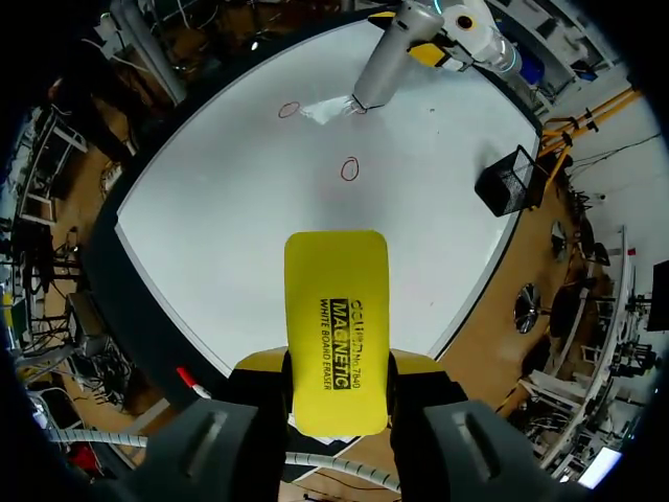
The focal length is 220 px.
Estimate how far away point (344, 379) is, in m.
0.09
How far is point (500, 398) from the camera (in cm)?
110.7
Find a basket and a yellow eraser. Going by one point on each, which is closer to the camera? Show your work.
Basket: pixel (512, 185), depth: about 23.7 cm
Yellow eraser: pixel (338, 297), depth: about 9.0 cm
Comparison: 9.0 < 23.7
Answer: yellow eraser
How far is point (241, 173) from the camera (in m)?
0.28
